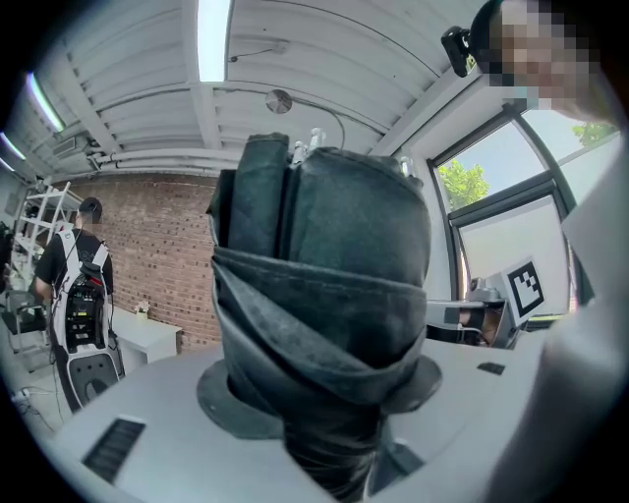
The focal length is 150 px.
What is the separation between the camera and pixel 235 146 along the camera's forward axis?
1.47 metres

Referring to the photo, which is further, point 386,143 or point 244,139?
point 244,139

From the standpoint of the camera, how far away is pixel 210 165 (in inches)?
50.32

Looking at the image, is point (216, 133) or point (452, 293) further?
point (216, 133)

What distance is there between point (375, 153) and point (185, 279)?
8.011ft

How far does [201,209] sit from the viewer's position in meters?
1.42

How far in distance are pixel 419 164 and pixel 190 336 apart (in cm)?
278.3

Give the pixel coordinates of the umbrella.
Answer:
[324, 325]

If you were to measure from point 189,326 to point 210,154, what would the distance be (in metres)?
1.78

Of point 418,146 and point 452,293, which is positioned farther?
point 418,146

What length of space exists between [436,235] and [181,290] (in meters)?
2.38

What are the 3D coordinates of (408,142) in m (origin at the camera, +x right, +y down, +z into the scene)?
(0.866, -1.046, 1.080)

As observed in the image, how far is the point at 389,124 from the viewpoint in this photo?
1.12 metres

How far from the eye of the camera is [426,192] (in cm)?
98.4

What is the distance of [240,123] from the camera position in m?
1.16

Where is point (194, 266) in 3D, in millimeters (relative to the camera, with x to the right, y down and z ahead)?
(-1298, 148, 1296)

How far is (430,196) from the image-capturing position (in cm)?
99.5

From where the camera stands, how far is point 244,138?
1.35 meters
